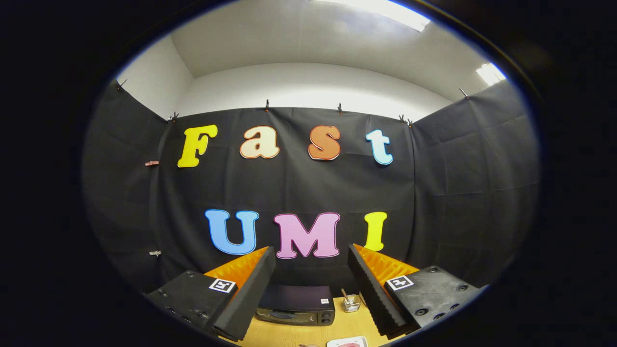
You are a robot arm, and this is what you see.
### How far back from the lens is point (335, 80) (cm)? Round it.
155 cm, roughly.

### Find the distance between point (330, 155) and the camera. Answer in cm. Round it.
It's roughly 94 cm from the lens.

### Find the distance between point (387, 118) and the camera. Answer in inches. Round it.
45 in or so.

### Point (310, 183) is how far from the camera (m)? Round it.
0.87 m or so.

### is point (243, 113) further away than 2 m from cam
No

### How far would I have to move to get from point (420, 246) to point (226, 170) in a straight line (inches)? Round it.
They're about 54 in apart.

